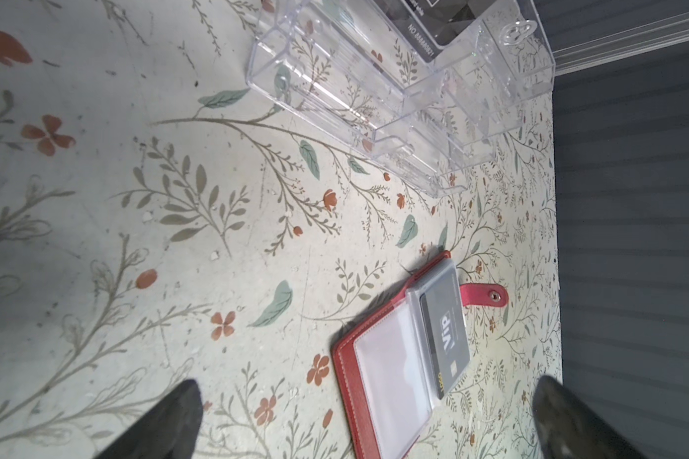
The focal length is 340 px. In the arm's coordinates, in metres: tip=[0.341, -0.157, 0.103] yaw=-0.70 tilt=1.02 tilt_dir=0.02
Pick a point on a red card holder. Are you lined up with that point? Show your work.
Red card holder: at (479, 294)
Where the gripper would land if it went straight down: (217, 343)
Gap right in the image ≈ 0.245 m
Gap up in the image ≈ -0.002 m
Image right, in the arm's axes = (cos(yaw), sin(yaw)) = (cos(-0.70), sin(-0.70)) = (0.765, -0.644)
Image up, in the arm's axes = (-sin(yaw), cos(yaw)) = (0.644, 0.765)
Move = gap right × image right + gap up × image up = 0.245 × (0.765, -0.644) + (-0.002) × (0.644, 0.765) = (0.186, -0.159) m
Target = tip + move = (0.341, -0.157) + (0.186, -0.159) = (0.527, -0.316) m
Length of the move = √(0.186² + (-0.159)²) = 0.245 m
Lined up (within 0.02 m)? 0.245 ≥ 0.02, so no
